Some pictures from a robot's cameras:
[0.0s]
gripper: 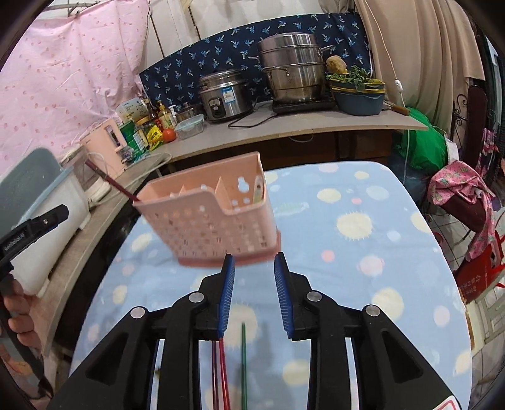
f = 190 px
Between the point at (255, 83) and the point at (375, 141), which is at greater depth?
point at (255, 83)
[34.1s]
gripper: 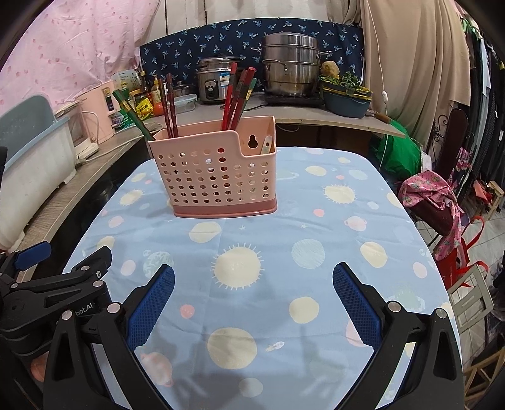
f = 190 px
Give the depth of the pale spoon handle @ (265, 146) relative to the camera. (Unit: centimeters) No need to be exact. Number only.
30
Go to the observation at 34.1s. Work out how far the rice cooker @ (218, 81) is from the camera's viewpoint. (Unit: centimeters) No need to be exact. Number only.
78
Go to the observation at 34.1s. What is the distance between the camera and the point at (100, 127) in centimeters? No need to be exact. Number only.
55
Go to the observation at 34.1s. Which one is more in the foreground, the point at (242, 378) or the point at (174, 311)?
point at (242, 378)
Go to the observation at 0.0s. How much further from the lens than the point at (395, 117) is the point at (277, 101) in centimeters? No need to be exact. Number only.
21
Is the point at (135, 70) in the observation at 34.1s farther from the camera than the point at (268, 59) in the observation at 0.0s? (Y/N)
Y.
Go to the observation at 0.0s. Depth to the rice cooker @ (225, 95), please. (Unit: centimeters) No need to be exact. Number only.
79
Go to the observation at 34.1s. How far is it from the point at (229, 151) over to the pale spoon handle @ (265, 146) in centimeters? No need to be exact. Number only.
8
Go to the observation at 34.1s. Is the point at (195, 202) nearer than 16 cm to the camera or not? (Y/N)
N.
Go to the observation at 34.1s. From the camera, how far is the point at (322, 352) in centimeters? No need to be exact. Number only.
16
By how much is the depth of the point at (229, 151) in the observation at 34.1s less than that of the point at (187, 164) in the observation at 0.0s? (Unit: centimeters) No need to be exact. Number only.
57
